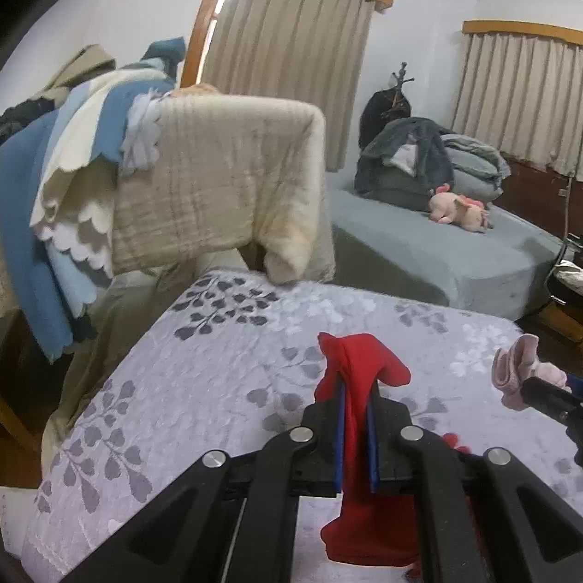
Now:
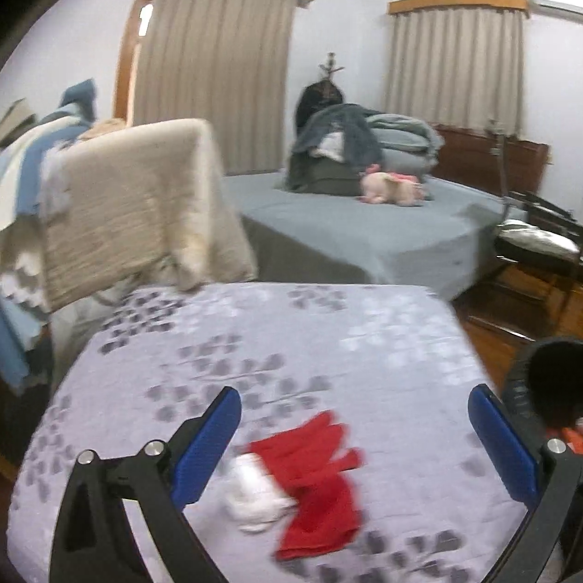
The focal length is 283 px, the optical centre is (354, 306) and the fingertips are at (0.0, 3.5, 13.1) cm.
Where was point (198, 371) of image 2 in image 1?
[308, 378]
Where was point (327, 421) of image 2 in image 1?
[454, 443]
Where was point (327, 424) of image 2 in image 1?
[455, 445]
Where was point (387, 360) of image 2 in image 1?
[492, 389]
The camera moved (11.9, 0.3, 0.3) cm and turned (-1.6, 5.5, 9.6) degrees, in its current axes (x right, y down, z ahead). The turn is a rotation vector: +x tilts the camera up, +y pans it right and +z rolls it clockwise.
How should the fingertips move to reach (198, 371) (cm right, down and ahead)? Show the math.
In image 1: (308, 378)
Lens distortion: too large to triangulate
Estimated depth ~ 29.1 cm
Right of the camera ~ -18.4 cm
Down from the camera ~ 7.6 cm
Offset = (right, down, depth) - fingertips = (-18.4, 7.6, 29.1) - (0.0, 3.5, 13.1) = (-18.4, 4.1, 16.0) cm
Between the fingers? no
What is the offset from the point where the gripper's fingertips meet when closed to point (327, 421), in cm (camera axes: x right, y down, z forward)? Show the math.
In image 1: (454, 443)
Lens distortion: too large to triangulate
Estimated depth ~ 25.2 cm
Right of the camera ~ -2.5 cm
Down from the camera ~ 10.9 cm
Offset = (right, down, depth) - fingertips = (-2.5, 10.9, 25.2) - (0.0, 3.5, 13.1) = (-2.5, 7.4, 12.1) cm
Between the fingers? no
